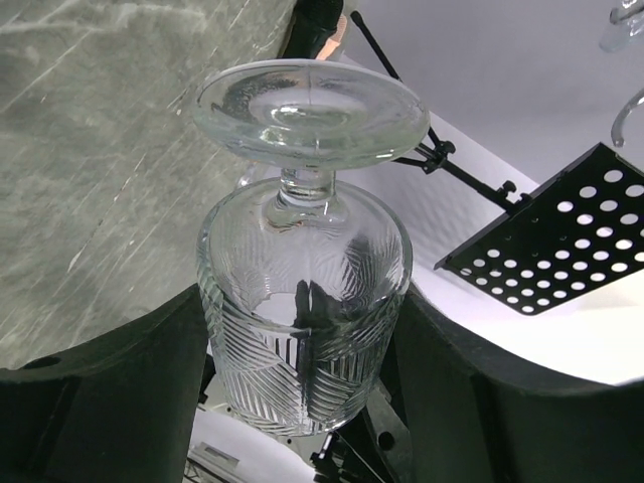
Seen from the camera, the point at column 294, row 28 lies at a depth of 44.1 centimeters.
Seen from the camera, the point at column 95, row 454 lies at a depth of 6.9 centimeters.
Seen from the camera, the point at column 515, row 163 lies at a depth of 100.8 centimeters.
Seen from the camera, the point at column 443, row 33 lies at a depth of 74.4 centimeters.
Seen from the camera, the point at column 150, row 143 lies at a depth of 30.4 centimeters.
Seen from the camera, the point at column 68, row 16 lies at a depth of 16.8 centimeters.
